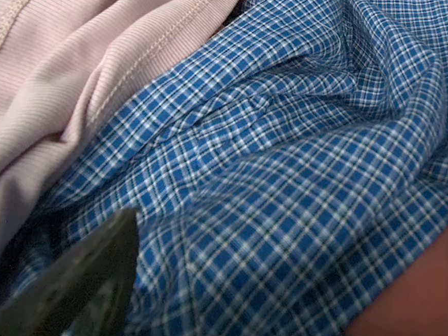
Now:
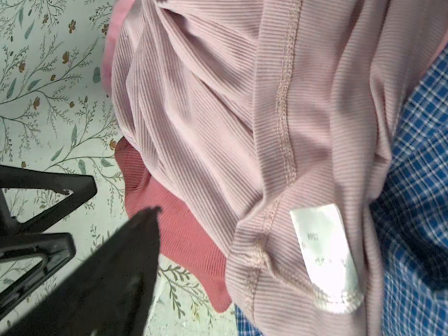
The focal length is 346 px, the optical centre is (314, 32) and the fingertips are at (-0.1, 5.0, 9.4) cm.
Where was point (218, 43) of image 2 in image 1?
out of view
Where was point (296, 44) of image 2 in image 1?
[24, 10]
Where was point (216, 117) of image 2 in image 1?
out of view
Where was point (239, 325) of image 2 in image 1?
out of view
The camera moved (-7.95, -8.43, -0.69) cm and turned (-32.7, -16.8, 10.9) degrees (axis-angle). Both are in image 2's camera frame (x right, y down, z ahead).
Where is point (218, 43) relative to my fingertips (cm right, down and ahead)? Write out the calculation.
Same point in image 1: out of view, so can't triangulate
Depth ≈ 17.2 cm
Right of the camera = (x - centre x) · depth / focal length = (218 - 314) · 17.2 / 346 = -4.8 cm
Down from the camera = (y - centre y) · depth / focal length = (43 - 32) · 17.2 / 346 = 0.5 cm
Offset = (right, down, depth) - fingertips = (-4.8, 0.5, 17.2) - (-0.1, 5.0, 9.4) = (-4.7, -4.5, 7.8) cm
Is that point where the fingertips would close? no
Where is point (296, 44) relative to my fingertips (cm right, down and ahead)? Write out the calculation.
Same point in image 1: (24, 10)
Lens distortion: small
With the camera's turn undone = (24, 10) rotated by (32.7, 16.8, -10.9) degrees = (119, -143)
Disparity in y = -143 - 44 = -187 px
Pixels from centre = -143 - 32 = -175 px
Depth = (focal length · move down - pixels from centre · move ahead) / disparity = (346 · (-8.43) - (-175) · (-0.69)) / (-187) = (-2916.78 - 120.75) / (-187) = -3037.53 / (-187) = 16.2 cm
Right of the camera = (x - centre x) · depth / focal length = (296 - 314) · 16.2 / 346 = -0.8 cm
Down from the camera = (y - centre y) · depth / focal length = (44 - 32) · 16.2 / 346 = 0.6 cm
Offset = (right, down, depth) - fingertips = (-0.8, 0.6, 16.2) - (-0.1, 5.0, 9.4) = (-0.7, -4.4, 6.8) cm
Is that point where the fingertips would close? no
